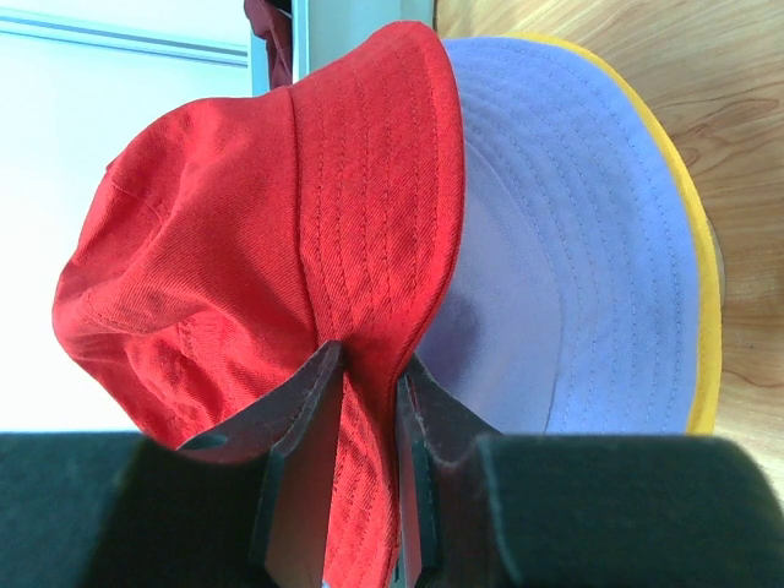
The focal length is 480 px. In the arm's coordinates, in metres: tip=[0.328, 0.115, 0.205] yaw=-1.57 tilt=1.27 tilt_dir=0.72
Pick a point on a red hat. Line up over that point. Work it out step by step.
Red hat: pixel (265, 227)
Where the gripper would land: (465, 344)
Gap right in the image ~ -0.020 m
Gap up in the image ~ 0.039 m
Image right, in the arm's axes = (cos(yaw), sin(yaw)) = (cos(-1.57), sin(-1.57)) = (0.001, -1.000)
Image up, in the arm's axes = (-sin(yaw), cos(yaw)) = (1.000, 0.001)
Move = gap right * image right + gap up * image up = -0.020 * (0.001, -1.000) + 0.039 * (1.000, 0.001) = (0.039, 0.020) m
New position = tip + move = (0.328, 0.115) + (0.039, 0.020) = (0.367, 0.135) m
Distance to move = sqrt(0.039**2 + 0.020**2) = 0.044 m
Already lined up (within 0.02 m)? 0.044 >= 0.02, so no
